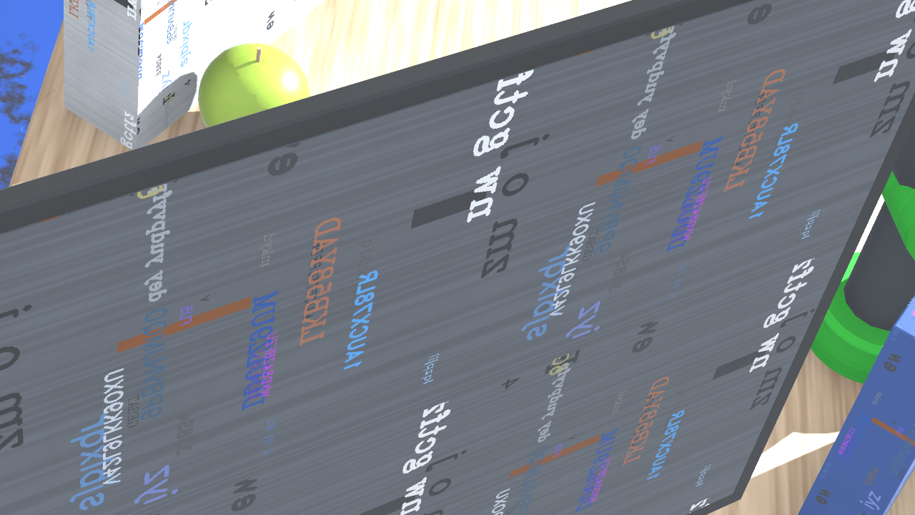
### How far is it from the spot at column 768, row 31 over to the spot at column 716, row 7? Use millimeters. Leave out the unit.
34

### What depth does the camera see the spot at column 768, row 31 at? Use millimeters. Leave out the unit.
646

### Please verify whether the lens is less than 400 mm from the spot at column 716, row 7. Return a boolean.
False

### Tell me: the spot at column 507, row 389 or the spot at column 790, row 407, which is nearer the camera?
spot at column 507, row 389

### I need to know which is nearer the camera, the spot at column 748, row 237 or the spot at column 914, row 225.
spot at column 748, row 237

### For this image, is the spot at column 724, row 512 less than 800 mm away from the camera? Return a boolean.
False

